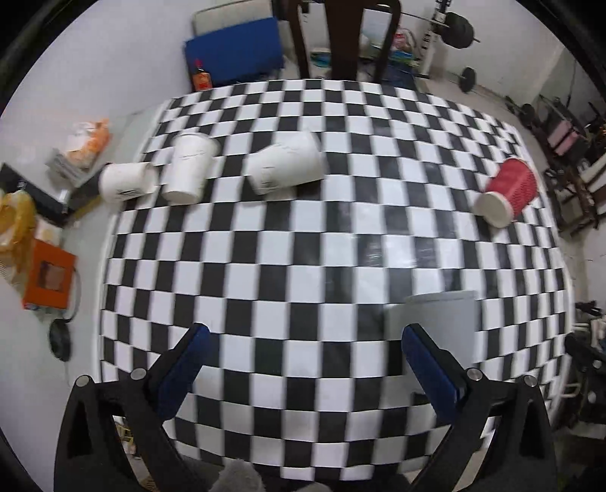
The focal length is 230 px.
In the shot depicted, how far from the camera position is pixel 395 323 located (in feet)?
0.821

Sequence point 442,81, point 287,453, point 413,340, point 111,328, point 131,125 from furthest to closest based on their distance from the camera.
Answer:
point 442,81 > point 131,125 > point 111,328 > point 287,453 > point 413,340

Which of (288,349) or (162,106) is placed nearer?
(288,349)

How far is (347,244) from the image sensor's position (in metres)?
0.279

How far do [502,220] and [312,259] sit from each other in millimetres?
278

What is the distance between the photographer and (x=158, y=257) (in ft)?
0.937

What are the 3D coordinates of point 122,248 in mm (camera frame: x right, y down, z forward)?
(-296, -13, 293)

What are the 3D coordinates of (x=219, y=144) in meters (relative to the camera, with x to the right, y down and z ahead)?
(-0.142, -0.186, 0.335)

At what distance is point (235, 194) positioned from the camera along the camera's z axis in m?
0.305

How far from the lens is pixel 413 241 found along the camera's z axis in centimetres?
27.7

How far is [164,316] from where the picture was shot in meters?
0.262

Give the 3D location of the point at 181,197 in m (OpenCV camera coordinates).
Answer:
(-0.171, -0.080, 0.281)

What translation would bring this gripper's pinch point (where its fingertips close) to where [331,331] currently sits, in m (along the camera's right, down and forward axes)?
(0.030, 0.050, 0.121)

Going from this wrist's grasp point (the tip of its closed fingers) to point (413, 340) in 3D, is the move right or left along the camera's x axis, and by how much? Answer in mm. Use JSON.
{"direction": "right", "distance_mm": 52}

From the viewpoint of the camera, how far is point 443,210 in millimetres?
287

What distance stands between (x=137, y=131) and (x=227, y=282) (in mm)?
444

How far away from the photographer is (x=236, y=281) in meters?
0.272

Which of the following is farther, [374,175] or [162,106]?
[162,106]

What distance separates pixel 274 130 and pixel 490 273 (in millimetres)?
399

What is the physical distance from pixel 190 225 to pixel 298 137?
0.187m

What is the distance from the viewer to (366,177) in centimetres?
30.4

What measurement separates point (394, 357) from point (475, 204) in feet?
0.856

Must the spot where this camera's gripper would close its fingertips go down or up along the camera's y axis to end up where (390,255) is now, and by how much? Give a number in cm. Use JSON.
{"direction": "up", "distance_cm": 3.5}

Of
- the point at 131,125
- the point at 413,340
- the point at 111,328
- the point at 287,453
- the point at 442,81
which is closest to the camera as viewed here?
the point at 413,340

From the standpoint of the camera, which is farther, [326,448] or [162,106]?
[162,106]

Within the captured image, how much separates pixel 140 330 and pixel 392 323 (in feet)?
1.106

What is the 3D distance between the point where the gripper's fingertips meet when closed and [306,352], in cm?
13.7
